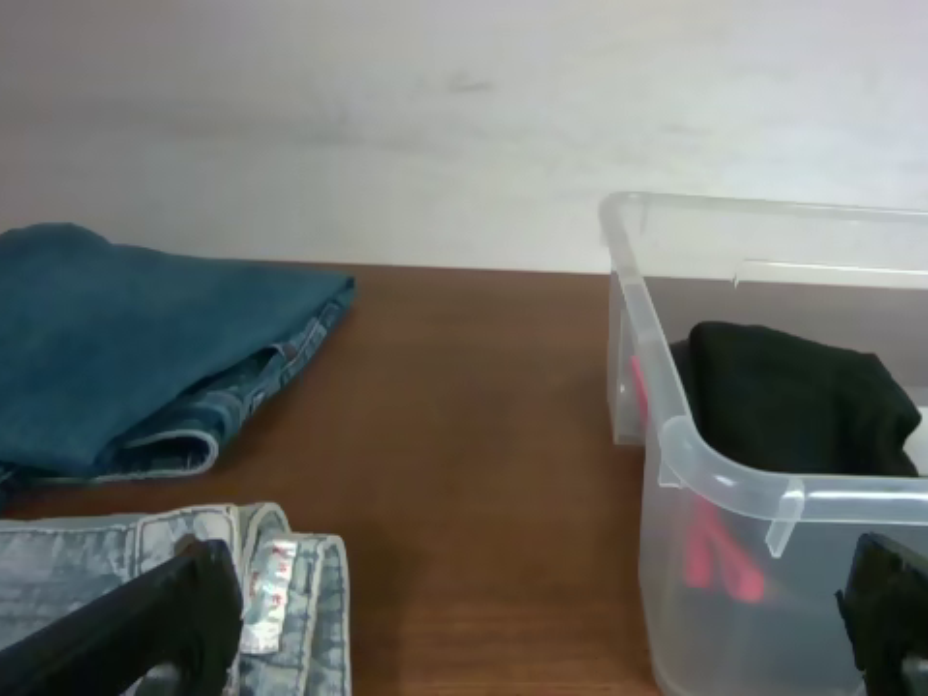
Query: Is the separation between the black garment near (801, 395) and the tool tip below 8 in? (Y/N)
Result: N.
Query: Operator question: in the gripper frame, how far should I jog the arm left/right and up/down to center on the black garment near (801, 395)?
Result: Right: 5.6 in and down: 4.2 in.
